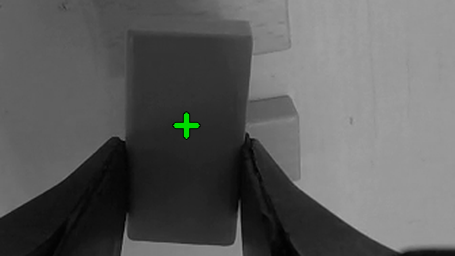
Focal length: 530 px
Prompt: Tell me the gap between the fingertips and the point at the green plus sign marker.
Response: ~1.7 cm

